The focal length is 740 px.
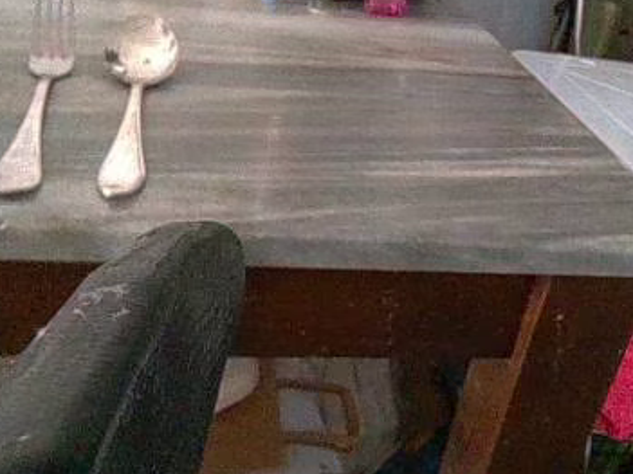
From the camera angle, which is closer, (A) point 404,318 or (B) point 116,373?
(B) point 116,373

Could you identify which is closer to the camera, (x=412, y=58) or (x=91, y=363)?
(x=91, y=363)

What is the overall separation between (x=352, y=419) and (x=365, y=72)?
0.473 metres

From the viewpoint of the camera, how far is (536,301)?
14.13 inches

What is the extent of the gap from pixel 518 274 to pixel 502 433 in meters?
0.103

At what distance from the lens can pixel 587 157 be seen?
40.3cm

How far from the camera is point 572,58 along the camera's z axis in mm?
617

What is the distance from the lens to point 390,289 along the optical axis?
0.353 m

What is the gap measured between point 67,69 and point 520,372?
11.48 inches

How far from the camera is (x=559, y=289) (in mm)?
349

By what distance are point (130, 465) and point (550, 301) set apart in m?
0.315

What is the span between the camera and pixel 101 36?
18.60 inches

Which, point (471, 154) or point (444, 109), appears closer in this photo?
point (471, 154)

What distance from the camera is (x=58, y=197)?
30.6 centimetres

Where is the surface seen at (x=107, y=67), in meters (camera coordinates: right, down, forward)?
(-0.116, -0.095, 0.427)

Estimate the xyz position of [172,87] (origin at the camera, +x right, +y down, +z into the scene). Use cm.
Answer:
(-7.8, -8.3, 41.7)

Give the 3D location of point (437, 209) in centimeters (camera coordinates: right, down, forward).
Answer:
(5.6, -1.2, 33.0)

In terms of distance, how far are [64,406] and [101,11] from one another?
19.84 inches

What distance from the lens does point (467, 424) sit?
1.481 ft

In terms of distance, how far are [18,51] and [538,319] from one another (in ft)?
1.055

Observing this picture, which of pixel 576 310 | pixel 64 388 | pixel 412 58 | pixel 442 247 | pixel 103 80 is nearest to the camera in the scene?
pixel 64 388

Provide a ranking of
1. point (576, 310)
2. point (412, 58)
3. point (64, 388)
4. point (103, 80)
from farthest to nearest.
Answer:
1. point (412, 58)
2. point (103, 80)
3. point (576, 310)
4. point (64, 388)

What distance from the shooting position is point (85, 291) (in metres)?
0.080
